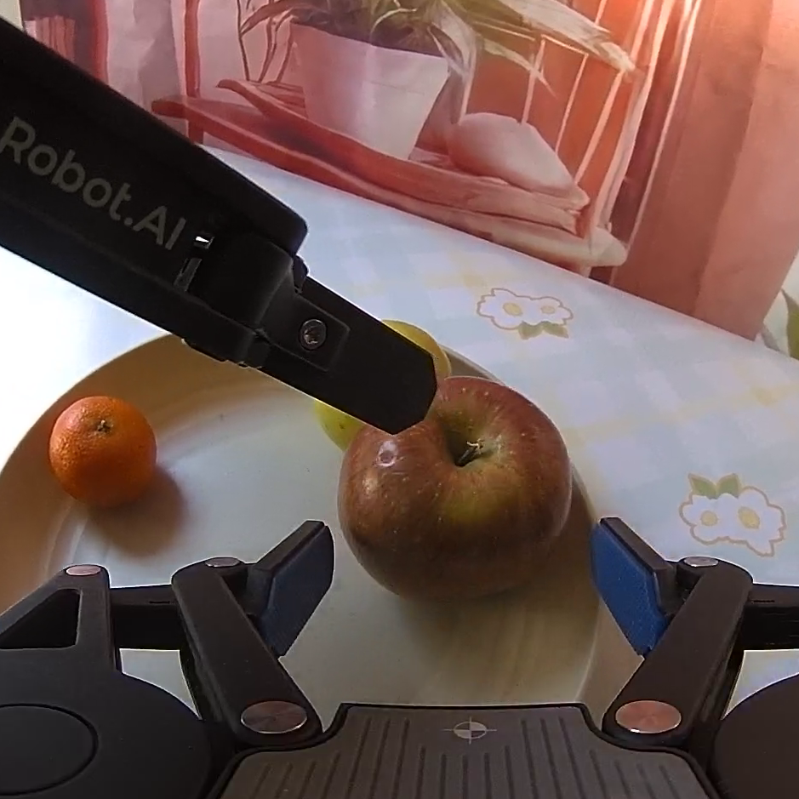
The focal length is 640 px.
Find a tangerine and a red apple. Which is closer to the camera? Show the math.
Tangerine: pixel (103, 449), depth ≈ 17.8 cm
Red apple: pixel (456, 494), depth ≈ 15.5 cm
Comparison: 15.5 < 17.8
Closer: red apple
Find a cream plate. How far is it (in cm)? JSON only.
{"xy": [8, 520], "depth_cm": 16.5}
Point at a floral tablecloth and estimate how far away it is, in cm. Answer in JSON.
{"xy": [735, 516], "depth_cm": 23.0}
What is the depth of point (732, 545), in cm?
22.0
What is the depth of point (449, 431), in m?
0.166
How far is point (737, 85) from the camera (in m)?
0.324
